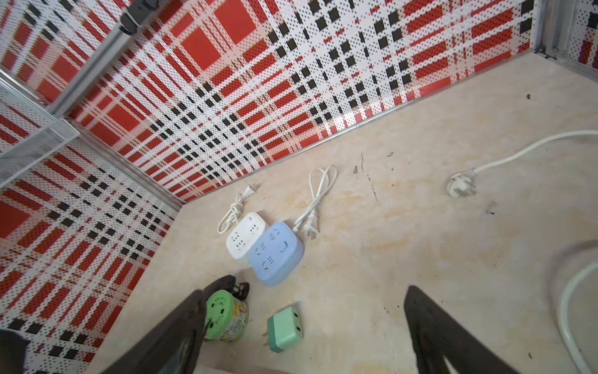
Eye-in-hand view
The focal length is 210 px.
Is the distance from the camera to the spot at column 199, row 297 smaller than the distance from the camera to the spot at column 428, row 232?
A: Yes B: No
A

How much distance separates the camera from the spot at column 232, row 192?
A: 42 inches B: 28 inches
B

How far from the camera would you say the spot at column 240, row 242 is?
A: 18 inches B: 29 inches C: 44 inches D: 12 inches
A

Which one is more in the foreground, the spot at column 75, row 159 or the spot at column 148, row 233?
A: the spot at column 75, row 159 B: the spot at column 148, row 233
A

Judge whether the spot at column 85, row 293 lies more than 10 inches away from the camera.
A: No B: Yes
B

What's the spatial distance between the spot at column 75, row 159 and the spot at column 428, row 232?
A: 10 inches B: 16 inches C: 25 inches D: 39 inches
D

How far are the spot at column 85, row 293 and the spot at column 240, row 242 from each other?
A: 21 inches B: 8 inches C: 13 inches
A

